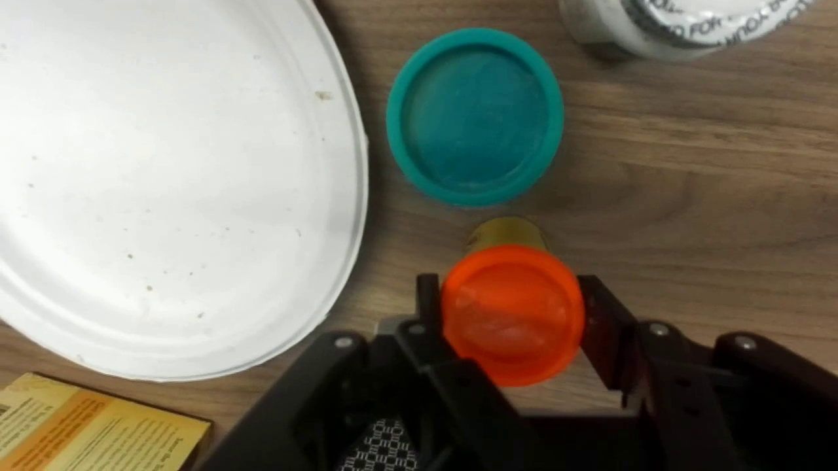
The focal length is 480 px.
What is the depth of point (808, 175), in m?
0.183
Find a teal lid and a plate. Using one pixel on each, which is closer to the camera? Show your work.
Teal lid: pixel (475, 108), depth ~ 13.9 cm
Plate: pixel (184, 141), depth ~ 20.8 cm
Depths: 13.9 < 20.8
Answer: teal lid
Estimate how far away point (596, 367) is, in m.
0.145
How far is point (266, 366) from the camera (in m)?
0.252
